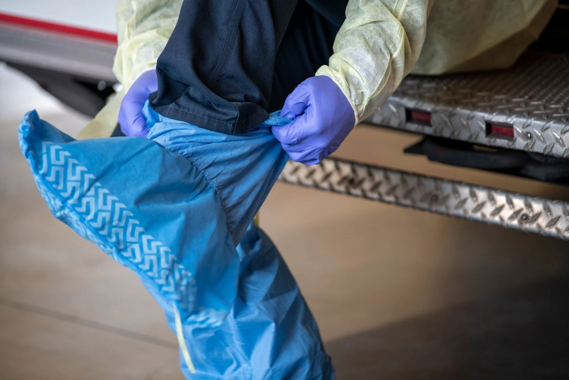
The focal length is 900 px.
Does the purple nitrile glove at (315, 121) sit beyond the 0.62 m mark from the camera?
Yes.
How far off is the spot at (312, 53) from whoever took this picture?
The camera is 122.3 cm from the spot at (312, 53).
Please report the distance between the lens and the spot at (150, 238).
Maybe 93.1 cm.
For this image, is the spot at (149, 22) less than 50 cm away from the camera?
No.
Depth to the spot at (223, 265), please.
That's 101.9 cm.
